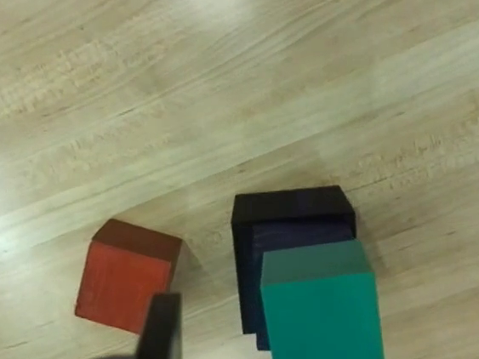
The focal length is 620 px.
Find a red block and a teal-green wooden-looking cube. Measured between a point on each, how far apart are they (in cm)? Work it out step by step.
Red block: pixel (134, 253), depth ≈ 36.0 cm
Teal-green wooden-looking cube: pixel (319, 292), depth ≈ 24.2 cm
Offset across the image ≈ 9.3 cm
Depth offset = 36.0 − 24.2 = 11.8 cm
Straight-line distance = √(offset across the image² + depth offset²) = √(9.3² + 11.8²) = 15.0 cm
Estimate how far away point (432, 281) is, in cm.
40.8
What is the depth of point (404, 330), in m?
0.420
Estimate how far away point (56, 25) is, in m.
0.372
